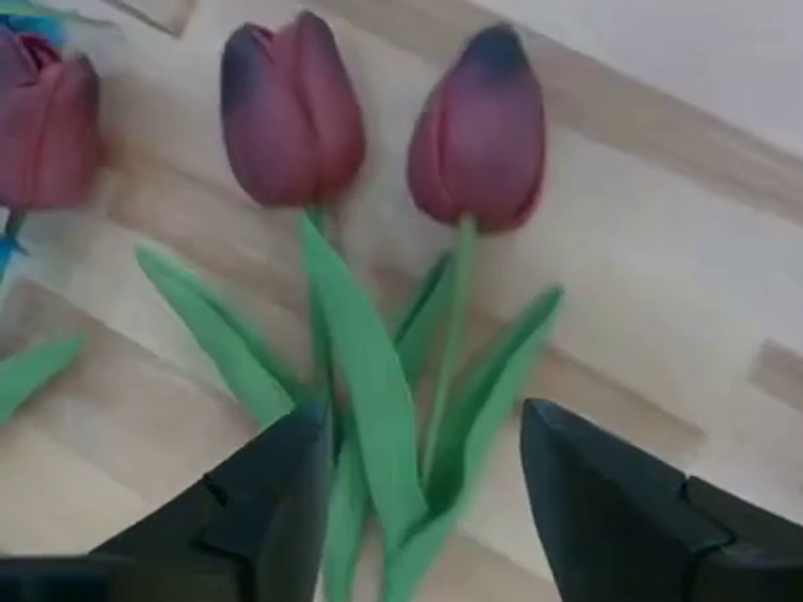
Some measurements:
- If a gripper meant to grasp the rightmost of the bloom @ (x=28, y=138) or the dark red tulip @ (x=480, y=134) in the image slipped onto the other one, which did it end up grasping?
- The bloom.
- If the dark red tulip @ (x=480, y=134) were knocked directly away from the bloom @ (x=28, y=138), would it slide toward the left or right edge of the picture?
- Right.
